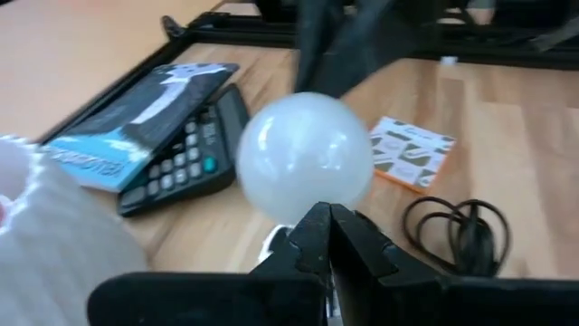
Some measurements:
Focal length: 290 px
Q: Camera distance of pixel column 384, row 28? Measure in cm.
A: 13.3
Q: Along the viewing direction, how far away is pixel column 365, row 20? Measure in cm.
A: 13.0
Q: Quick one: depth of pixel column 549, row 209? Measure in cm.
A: 22.9
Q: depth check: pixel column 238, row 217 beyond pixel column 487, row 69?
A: Nope
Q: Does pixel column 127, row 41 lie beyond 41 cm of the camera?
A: Yep
